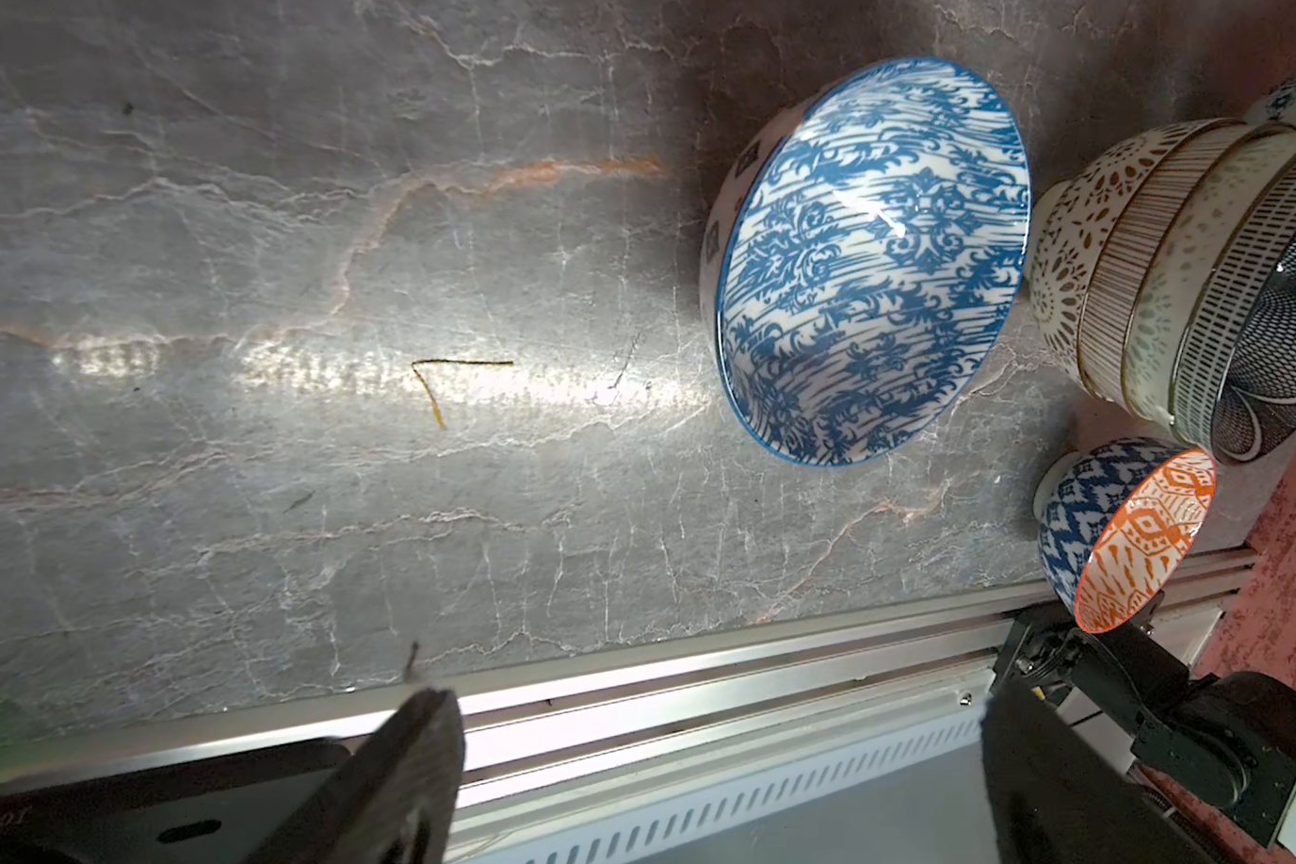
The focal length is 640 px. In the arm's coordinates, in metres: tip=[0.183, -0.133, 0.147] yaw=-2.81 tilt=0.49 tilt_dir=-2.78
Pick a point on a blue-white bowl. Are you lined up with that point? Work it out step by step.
Blue-white bowl: at (868, 265)
Where the gripper would land: (518, 350)
Error right in the picture ≈ 0.129 m
Error up in the picture ≈ 0.011 m
Picture right, in the arm's axes = (cos(yaw), sin(yaw)) = (cos(-2.81), sin(-2.81)) = (-0.946, -0.326)
Picture up, in the arm's axes = (-sin(yaw), cos(yaw)) = (0.326, -0.946)
Move = error right × picture right + error up × picture up = 0.129 × (-0.946, -0.326) + 0.011 × (0.326, -0.946) = (-0.118, -0.052) m
New position = tip + move = (0.183, -0.133) + (-0.118, -0.052) = (0.065, -0.185) m
Distance to move = √((-0.118)² + (-0.052)²) = 0.129 m
Lined up (within 0.02 m)? 0.129 ≥ 0.02, so no
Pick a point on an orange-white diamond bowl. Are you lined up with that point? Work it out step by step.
Orange-white diamond bowl: at (1134, 541)
Where the gripper would land: (518, 350)
Error right in the picture ≈ 0.356 m
Error up in the picture ≈ -0.195 m
Picture right, in the arm's axes = (cos(yaw), sin(yaw)) = (cos(-2.81), sin(-2.81)) = (-0.946, -0.326)
Picture up, in the arm's axes = (-sin(yaw), cos(yaw)) = (0.326, -0.946)
Move = error right × picture right + error up × picture up = 0.356 × (-0.946, -0.326) + (-0.195) × (0.326, -0.946) = (-0.400, 0.068) m
New position = tip + move = (0.183, -0.133) + (-0.400, 0.068) = (-0.217, -0.065) m
Distance to move = √((-0.400)² + 0.068²) = 0.406 m
Lined up (within 0.02 m)? 0.406 ≥ 0.02, so no
